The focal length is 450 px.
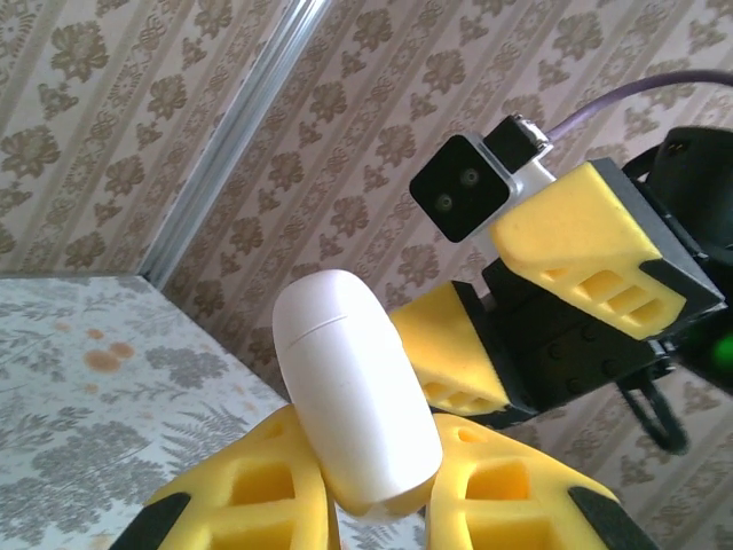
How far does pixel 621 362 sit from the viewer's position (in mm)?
164

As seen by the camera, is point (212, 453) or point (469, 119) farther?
point (469, 119)

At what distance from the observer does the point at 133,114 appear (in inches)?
24.19

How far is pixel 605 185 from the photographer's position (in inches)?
4.81

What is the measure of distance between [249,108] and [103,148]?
24.9cm

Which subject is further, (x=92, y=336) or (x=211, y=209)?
(x=211, y=209)

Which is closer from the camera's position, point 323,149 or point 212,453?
point 212,453

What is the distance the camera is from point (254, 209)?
2.590 ft

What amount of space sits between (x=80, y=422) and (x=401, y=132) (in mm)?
576

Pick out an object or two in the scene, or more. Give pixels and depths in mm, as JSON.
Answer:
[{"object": "charging case", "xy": [351, 390], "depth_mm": 66}]

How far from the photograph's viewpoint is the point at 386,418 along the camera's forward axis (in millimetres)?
66

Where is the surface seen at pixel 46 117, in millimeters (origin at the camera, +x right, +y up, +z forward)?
(-384, 187, 523)

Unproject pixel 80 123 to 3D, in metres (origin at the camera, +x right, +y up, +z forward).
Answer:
(-0.368, 0.194, 0.561)

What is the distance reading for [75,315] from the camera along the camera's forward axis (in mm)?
576

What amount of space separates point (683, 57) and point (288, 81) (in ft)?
1.963

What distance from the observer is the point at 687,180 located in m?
0.216

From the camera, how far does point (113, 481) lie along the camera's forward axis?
405 millimetres

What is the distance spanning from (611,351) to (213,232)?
757 mm
